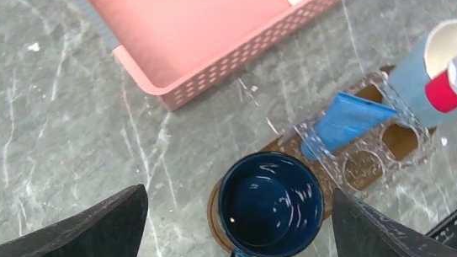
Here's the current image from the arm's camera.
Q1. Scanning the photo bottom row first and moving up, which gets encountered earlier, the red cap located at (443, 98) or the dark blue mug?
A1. the dark blue mug

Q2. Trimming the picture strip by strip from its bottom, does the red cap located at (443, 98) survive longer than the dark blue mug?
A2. yes

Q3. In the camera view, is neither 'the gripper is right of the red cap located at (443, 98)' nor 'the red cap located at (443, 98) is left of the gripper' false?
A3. no

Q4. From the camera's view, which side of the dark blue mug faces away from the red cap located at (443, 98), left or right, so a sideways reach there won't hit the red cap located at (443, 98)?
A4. left

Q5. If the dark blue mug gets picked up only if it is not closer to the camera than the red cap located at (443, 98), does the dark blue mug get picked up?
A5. yes

